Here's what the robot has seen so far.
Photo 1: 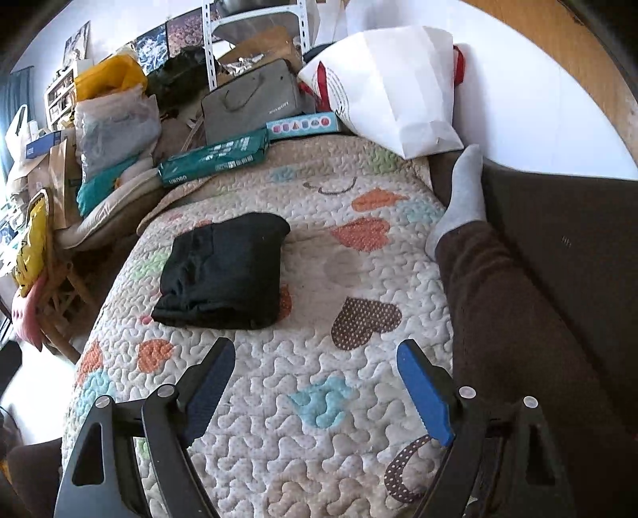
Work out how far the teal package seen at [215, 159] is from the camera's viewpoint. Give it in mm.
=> 552
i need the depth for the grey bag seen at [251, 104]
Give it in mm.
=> 665
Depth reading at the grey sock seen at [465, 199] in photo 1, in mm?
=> 288
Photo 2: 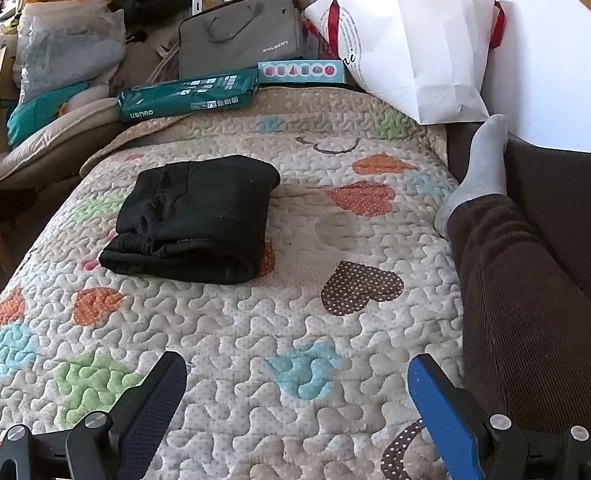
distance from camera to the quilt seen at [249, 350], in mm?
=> 238
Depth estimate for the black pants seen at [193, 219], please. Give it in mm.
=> 286
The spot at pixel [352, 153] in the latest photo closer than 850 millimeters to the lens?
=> Yes
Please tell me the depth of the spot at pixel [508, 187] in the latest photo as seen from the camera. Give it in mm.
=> 343
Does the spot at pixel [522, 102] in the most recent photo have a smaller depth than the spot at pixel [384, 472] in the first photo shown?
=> No
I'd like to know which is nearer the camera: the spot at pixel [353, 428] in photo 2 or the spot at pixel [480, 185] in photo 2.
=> spot at pixel [353, 428] in photo 2
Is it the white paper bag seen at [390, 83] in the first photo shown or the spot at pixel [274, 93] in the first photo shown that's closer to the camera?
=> white paper bag seen at [390, 83] in the first photo shown
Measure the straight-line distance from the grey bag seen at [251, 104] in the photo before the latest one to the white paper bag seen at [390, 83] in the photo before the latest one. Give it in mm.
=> 500
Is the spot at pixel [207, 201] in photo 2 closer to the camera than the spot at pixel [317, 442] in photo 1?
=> No
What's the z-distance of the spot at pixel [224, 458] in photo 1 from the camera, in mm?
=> 162
